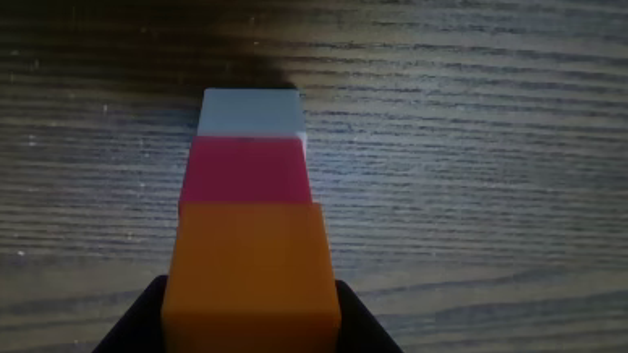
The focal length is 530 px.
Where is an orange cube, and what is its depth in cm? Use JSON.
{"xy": [248, 311], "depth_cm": 7.7}
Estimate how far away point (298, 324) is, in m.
0.08
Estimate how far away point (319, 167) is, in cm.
15.6
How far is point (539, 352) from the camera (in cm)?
18.7
